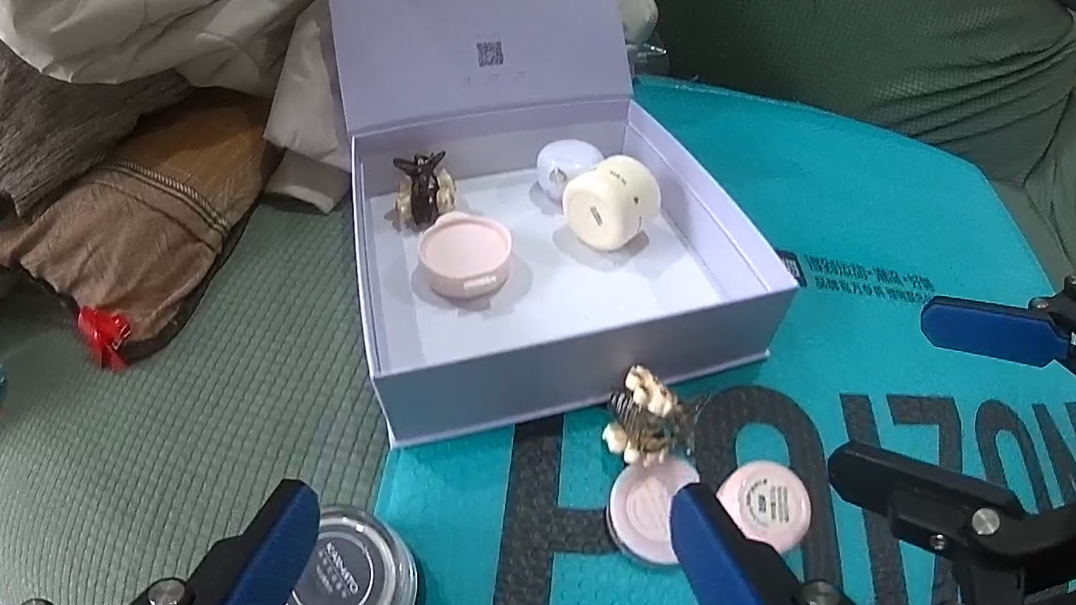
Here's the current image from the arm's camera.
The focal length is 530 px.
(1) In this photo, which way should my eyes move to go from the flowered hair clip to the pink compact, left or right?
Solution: left
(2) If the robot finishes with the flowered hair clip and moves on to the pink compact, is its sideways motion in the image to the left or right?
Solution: left
